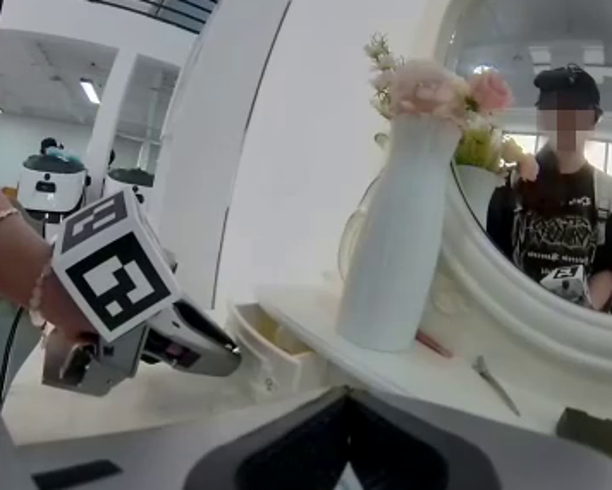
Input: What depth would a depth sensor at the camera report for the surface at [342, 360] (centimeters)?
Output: about 21.6 cm
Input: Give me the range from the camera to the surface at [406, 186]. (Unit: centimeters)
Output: about 22.8 cm
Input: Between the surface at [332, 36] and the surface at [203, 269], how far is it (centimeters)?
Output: about 87.4 cm
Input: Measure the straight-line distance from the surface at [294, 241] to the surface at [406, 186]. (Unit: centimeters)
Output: about 36.2 cm
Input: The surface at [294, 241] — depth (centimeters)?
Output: about 56.7 cm
